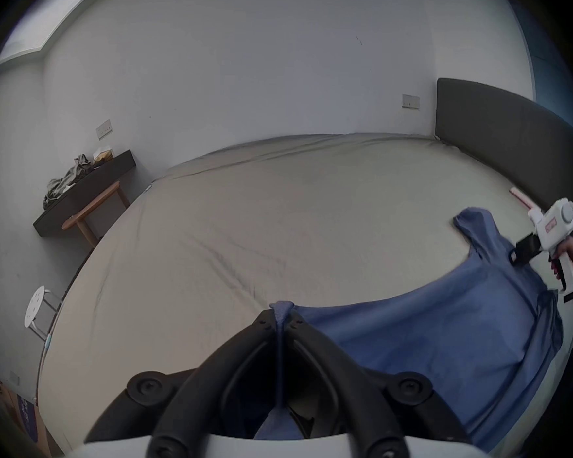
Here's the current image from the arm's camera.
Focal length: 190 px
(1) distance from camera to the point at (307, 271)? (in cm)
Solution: 30.0 cm
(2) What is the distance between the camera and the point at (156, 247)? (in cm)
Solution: 39.7 cm
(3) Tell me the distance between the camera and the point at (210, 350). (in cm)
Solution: 20.6 cm
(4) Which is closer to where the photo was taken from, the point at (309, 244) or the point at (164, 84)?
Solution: The point at (309, 244)
